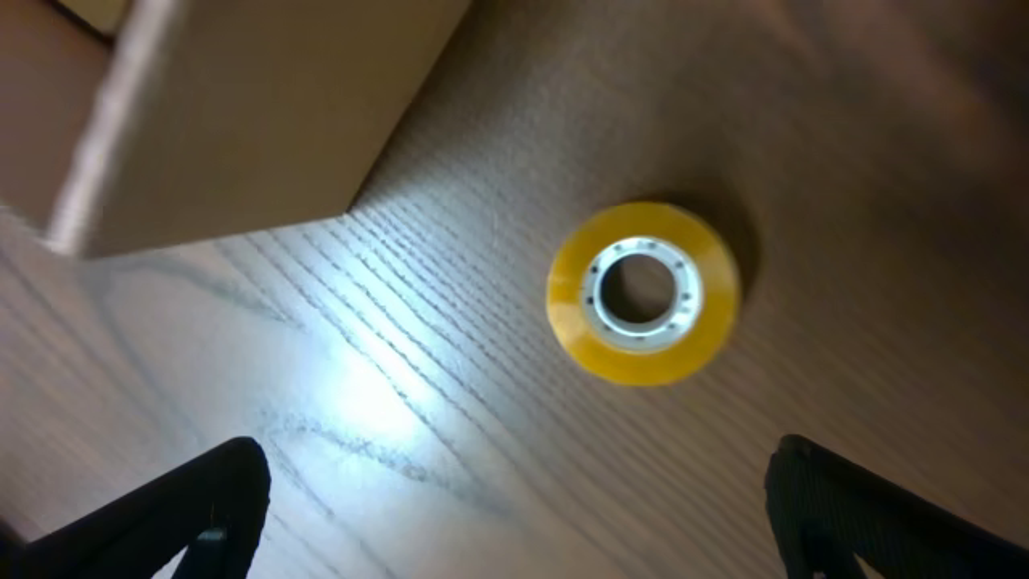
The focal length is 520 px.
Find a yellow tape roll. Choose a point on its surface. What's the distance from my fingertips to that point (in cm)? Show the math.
Where the fingertips would meet: pixel (508, 479), depth ≈ 9.5 cm
Yellow tape roll: pixel (640, 354), depth ≈ 16.1 cm
Forward = object depth - fingertip depth = 16.1 - 9.5 = 6.6 cm
Right of the fingertips ≈ 4.1 cm
Down from the fingertips ≈ -1.4 cm
Total distance = √(forward² + right² + down²) = √(6.6² + 4.1² + (-1.4)²) = 7.9 cm
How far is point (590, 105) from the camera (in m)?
0.164
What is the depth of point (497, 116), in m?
0.170
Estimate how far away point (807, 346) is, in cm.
16.7
